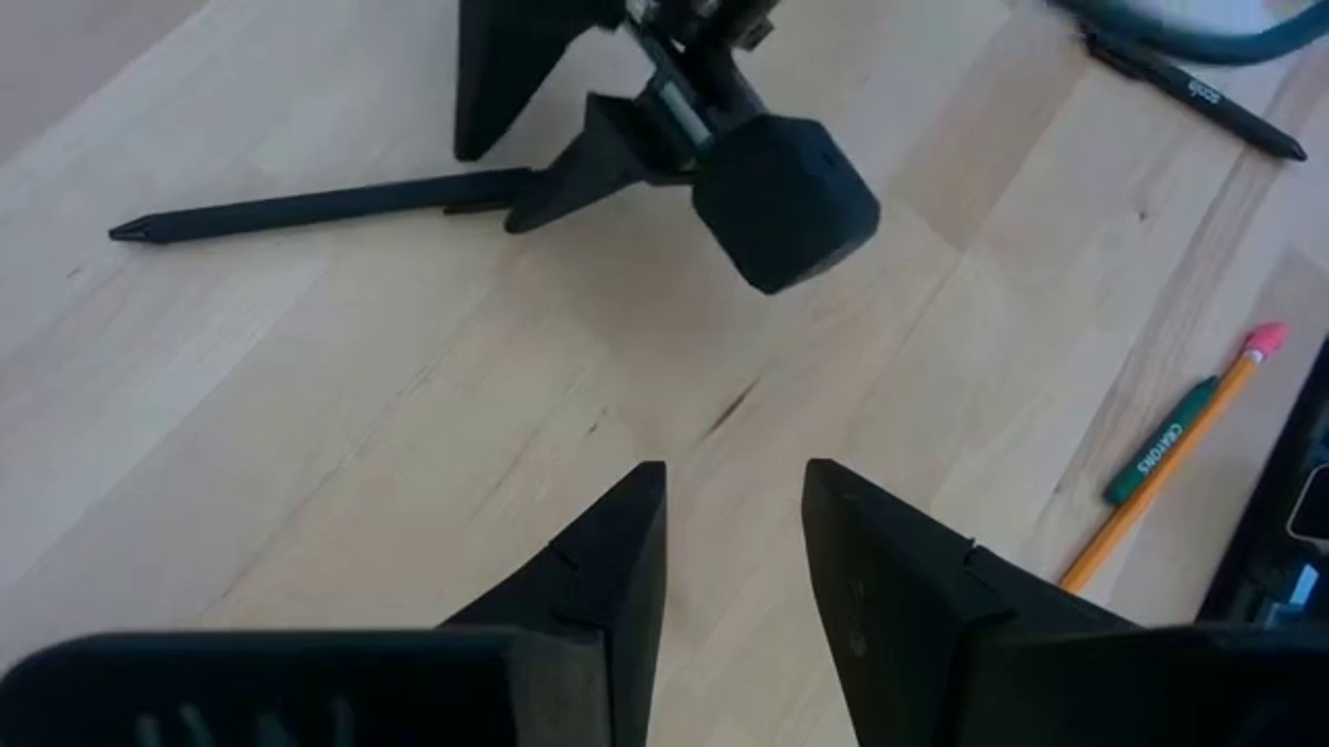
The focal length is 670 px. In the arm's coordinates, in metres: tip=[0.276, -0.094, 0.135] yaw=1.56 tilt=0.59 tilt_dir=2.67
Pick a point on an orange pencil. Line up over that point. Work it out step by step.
Orange pencil: pixel (1267, 339)
Where the gripper would land: (587, 497)
Gap right in the picture ≈ 0.331 m
Gap up in the picture ≈ 0.077 m
Picture right, in the arm's axes = (cos(yaw), sin(yaw)) = (cos(1.56), sin(1.56)) = (0.011, 1.000)
Picture up, in the arm's axes = (-sin(yaw), cos(yaw)) = (-1.000, 0.011)
Move = gap right * picture right + gap up * picture up = 0.331 * (0.011, 1.000) + 0.077 * (-1.000, 0.011) = (-0.073, 0.332) m
New position = tip + move = (0.276, -0.094) + (-0.073, 0.332) = (0.203, 0.238) m
Length of the move = sqrt((-0.073)^2 + 0.332^2) = 0.340 m
Already lined up (within 0.02 m)? 0.340 >= 0.02, so no
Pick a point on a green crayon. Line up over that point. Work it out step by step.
Green crayon: pixel (1178, 422)
Where the gripper would land: (587, 497)
Gap right in the picture ≈ 0.271 m
Gap up in the picture ≈ 0.034 m
Picture right, in the arm's axes = (cos(yaw), sin(yaw)) = (cos(1.56), sin(1.56)) = (0.011, 1.000)
Picture up, in the arm's axes = (-sin(yaw), cos(yaw)) = (-1.000, 0.011)
Move = gap right * picture right + gap up * picture up = 0.271 * (0.011, 1.000) + 0.034 * (-1.000, 0.011) = (-0.031, 0.271) m
New position = tip + move = (0.276, -0.094) + (-0.031, 0.271) = (0.245, 0.177) m
Length of the move = sqrt((-0.031)^2 + 0.271^2) = 0.273 m
Already lined up (within 0.02 m)? 0.273 >= 0.02, so no
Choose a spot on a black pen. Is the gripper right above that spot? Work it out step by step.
Black pen: pixel (1136, 63)
Where the gripper would land: (587, 497)
Gap right in the picture ≈ 0.265 m
Gap up in the picture ≈ 0.213 m
Picture right, in the arm's axes = (cos(yaw), sin(yaw)) = (cos(1.56), sin(1.56)) = (0.011, 1.000)
Picture up, in the arm's axes = (-sin(yaw), cos(yaw)) = (-1.000, 0.011)
Move = gap right * picture right + gap up * picture up = 0.265 * (0.011, 1.000) + 0.213 * (-1.000, 0.011) = (-0.210, 0.267) m
New position = tip + move = (0.276, -0.094) + (-0.210, 0.267) = (0.066, 0.173) m
Length of the move = sqrt((-0.210)^2 + 0.267^2) = 0.340 m
Lined up (within 0.02 m)? 0.340 >= 0.02, so no
